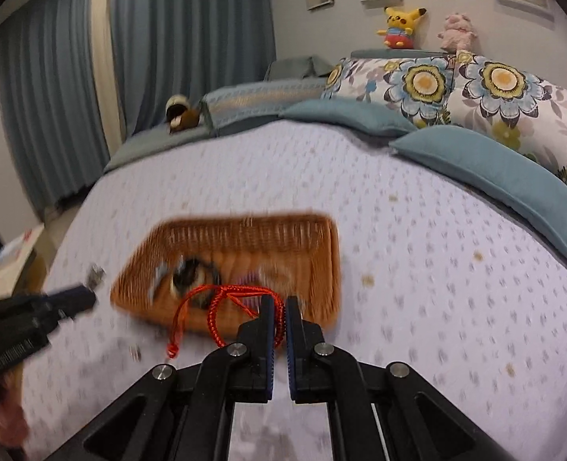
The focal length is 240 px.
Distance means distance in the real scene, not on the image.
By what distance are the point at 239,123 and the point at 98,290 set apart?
1039 millimetres

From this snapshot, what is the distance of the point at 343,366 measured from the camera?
69 millimetres

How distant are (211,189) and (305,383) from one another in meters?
0.602

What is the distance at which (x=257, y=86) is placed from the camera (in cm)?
114.8

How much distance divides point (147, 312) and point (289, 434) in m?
0.200

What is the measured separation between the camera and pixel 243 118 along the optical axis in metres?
1.132

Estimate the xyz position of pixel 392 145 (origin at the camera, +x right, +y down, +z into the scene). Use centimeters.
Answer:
(32.5, -25.7, 64.7)

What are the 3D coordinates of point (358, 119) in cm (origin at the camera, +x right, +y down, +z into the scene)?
(25.0, -37.2, 72.6)

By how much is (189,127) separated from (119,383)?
158.2cm

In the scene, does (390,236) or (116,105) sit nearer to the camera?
(390,236)

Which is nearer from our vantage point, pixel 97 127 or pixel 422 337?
pixel 422 337

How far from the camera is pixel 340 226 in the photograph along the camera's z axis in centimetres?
43.4

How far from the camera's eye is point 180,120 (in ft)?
4.595

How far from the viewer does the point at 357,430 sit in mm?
43

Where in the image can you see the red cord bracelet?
[225, 304]

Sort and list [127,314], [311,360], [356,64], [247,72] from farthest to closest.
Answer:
1. [247,72]
2. [356,64]
3. [127,314]
4. [311,360]

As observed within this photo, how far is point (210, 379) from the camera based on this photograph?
0.199 ft

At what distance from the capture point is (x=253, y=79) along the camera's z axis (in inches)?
81.48
